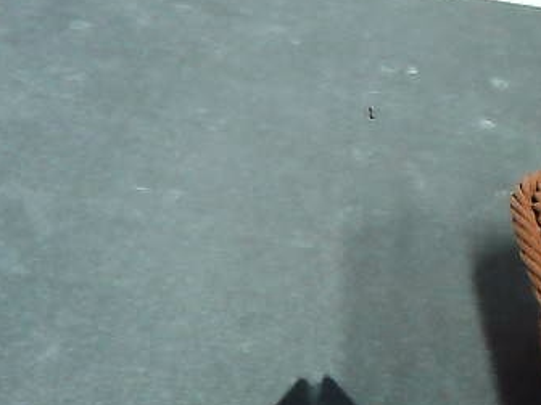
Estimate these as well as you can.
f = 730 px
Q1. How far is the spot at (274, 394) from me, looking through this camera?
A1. 27.6 centimeters.

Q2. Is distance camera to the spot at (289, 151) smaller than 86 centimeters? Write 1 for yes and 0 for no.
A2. 1

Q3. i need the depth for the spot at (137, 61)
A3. 50.9 centimeters.

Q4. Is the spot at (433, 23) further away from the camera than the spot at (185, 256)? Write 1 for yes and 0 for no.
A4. 1

